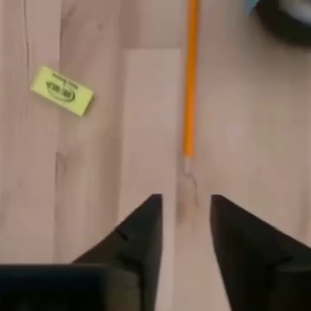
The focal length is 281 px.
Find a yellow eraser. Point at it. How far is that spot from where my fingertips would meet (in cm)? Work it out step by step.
Where the fingertips would meet: at (190, 205), depth ≈ 10.9 cm
Yellow eraser: at (62, 90), depth ≈ 20.8 cm
Ahead = object depth - fingertip depth = 20.8 - 10.9 = 9.9 cm
Right of the fingertips ≈ -8.5 cm
Down from the fingertips ≈ -6.9 cm
Straight-line distance = √(ahead² + right² + down²) = √(9.9² + (-8.5)² + (-6.9)²) = 14.8 cm
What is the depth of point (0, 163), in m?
0.21
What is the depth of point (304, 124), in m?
0.20
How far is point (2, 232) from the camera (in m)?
0.21
